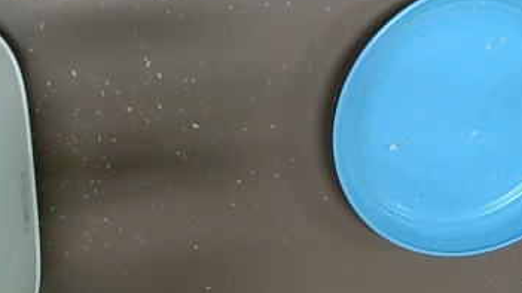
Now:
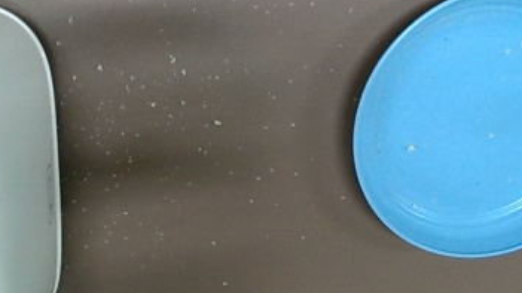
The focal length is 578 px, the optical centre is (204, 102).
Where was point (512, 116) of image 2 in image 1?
[494, 112]
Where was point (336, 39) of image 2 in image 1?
[314, 38]
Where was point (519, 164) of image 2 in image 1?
[503, 160]
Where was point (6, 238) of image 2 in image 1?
out of view
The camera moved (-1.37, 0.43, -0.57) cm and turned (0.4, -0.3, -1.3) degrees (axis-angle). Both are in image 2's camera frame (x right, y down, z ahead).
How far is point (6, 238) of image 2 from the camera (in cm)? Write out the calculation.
Match in image 1: out of view, so can't triangulate
Depth by eye ≈ 26.0 cm
